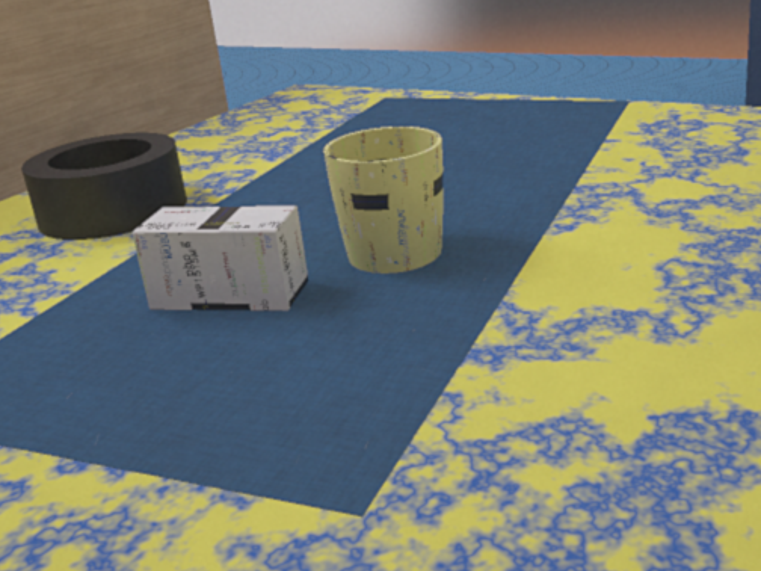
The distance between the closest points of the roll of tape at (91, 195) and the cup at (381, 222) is 168 mm.
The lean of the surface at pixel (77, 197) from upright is 0°.
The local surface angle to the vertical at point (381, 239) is 6°.
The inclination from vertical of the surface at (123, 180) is 0°.
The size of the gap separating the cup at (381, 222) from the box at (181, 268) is 27 mm.
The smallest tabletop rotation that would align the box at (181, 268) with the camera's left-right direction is 13°.
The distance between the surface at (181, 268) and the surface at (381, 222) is 119 mm.
